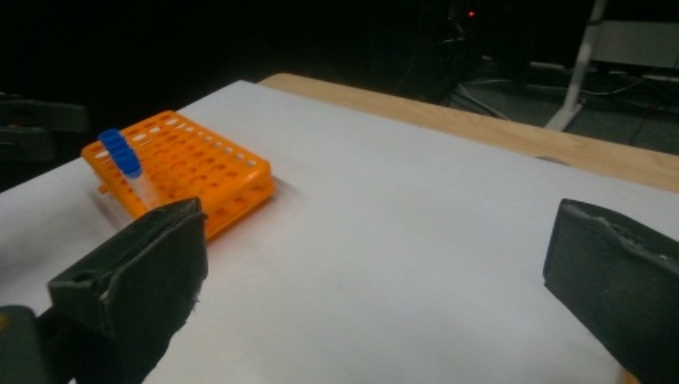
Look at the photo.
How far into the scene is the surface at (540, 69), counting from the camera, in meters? About 1.898 meters.
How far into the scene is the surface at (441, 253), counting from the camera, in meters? About 0.288 meters.
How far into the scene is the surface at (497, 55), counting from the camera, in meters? About 1.781 meters.
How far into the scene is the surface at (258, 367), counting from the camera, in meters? About 0.237 meters.
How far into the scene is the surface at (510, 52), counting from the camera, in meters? About 1.625 meters.
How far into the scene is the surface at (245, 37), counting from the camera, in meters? About 1.264 meters.
